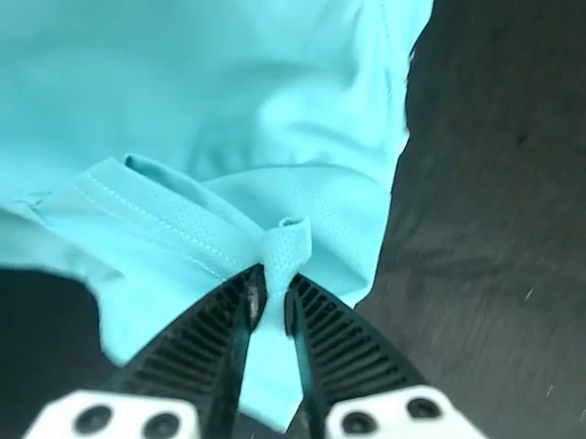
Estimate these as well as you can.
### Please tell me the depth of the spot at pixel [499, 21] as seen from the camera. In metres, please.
~0.201m

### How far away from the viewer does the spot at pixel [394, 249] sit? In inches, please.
~8.8in

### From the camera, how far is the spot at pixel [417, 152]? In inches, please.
~8.4in

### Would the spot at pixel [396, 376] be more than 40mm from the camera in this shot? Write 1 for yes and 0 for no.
1

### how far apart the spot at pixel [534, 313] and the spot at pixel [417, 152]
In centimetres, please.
~11.5cm

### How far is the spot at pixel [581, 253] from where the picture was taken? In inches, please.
~8.9in

